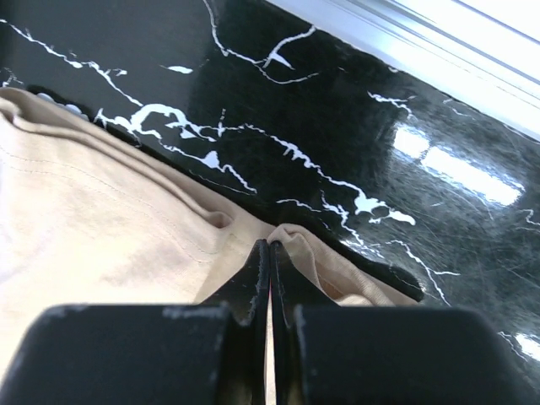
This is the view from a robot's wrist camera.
Prompt: How far apart are the point at (406, 45) and the point at (414, 64) in real space, point to point? [meters] Just the number.
Response: 0.007

Prompt: Please tell me the depth of the point at (346, 220) as seen from the camera. [meters] Just the number.
Response: 0.145

Prompt: How far does the camera sit from the point at (96, 216)? [meters] Just the number.
Response: 0.170

Prompt: How far into the scene is the point at (218, 114), counting from the camera? [meters] Just the number.
Response: 0.139

Prompt: For the log: distance between the point at (275, 246) and the point at (320, 20)? [meters] Just the number.
Response: 0.086

Prompt: Distance of the point at (275, 246) from the lens? [meters] Just the number.
Response: 0.135

